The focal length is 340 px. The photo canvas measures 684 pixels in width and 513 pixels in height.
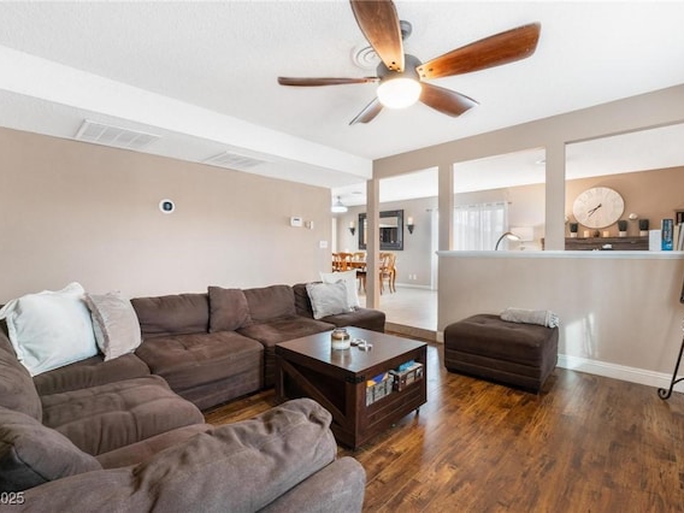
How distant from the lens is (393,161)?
15.3 ft

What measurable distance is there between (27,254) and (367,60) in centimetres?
333

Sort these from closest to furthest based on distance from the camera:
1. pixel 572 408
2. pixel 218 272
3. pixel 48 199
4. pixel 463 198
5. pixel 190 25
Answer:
1. pixel 190 25
2. pixel 572 408
3. pixel 48 199
4. pixel 218 272
5. pixel 463 198

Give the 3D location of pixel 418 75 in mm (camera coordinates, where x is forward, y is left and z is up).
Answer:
(2088, -476, 1128)

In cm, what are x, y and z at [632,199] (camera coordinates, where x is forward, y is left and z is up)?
(581, -503, 99)

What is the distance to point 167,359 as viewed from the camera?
87.7 inches

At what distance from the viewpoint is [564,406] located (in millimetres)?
2449

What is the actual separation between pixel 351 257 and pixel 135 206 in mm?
5099

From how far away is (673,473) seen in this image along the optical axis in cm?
172

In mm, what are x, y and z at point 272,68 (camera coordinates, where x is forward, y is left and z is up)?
(2453, 506, 1378)

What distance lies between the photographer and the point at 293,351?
7.46ft

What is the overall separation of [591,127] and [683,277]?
1.47 metres

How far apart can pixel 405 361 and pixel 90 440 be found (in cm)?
168

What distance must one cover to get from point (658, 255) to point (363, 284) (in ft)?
19.2

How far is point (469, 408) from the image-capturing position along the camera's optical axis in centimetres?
242

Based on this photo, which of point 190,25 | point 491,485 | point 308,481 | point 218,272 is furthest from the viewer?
point 218,272

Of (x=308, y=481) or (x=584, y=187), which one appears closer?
(x=308, y=481)

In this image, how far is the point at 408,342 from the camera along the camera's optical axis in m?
2.47

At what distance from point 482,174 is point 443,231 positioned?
2420 mm

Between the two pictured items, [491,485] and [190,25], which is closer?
[491,485]

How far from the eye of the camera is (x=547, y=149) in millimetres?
3328

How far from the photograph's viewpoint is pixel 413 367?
2.29m

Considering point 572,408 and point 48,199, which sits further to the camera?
point 48,199
